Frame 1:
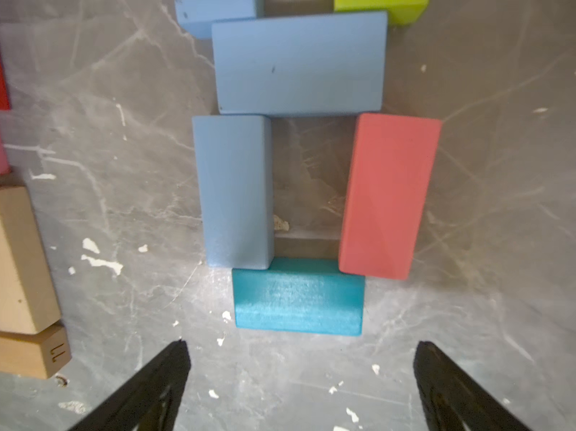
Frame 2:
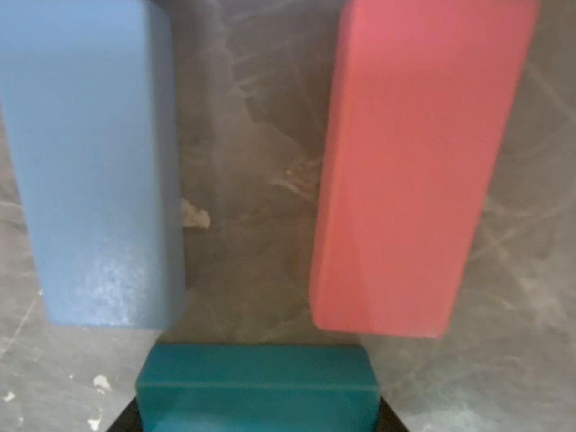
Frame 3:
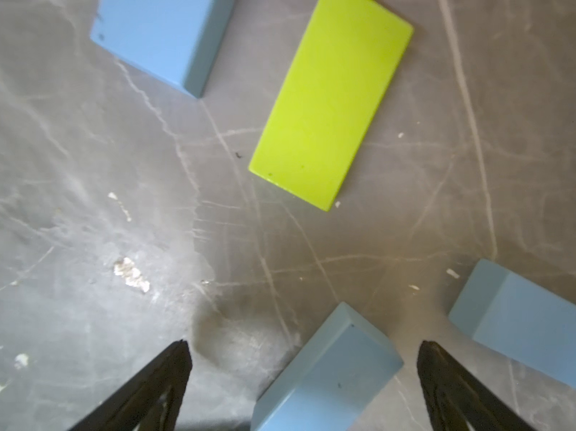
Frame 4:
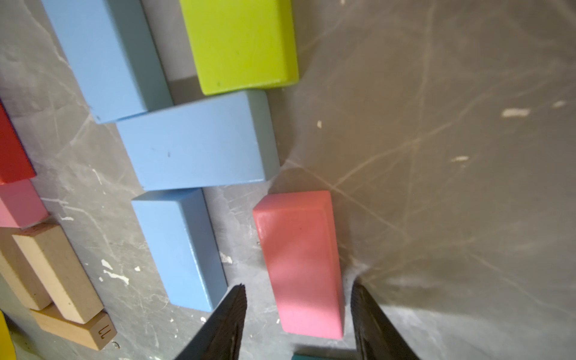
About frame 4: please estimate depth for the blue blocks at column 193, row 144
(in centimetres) 7.5 cm
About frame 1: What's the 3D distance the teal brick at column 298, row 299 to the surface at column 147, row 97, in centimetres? 10.8 cm
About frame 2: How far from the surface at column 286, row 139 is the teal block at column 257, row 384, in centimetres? 5.4 cm
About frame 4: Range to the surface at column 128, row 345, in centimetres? 17.7 cm
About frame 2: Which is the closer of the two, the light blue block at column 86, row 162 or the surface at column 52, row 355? The light blue block at column 86, row 162
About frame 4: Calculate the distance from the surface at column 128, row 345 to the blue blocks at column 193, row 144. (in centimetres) 20.9 cm
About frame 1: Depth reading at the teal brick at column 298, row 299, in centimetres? 11.0 cm
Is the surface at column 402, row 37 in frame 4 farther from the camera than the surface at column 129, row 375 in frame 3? No
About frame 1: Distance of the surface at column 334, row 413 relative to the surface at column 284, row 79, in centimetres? 16.7 cm
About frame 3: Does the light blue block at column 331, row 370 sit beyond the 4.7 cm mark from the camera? Yes
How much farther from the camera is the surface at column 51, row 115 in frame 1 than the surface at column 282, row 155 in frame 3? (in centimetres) 3.7 cm
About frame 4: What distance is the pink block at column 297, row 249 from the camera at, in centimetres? 7.7 cm
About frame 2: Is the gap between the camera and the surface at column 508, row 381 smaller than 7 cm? No
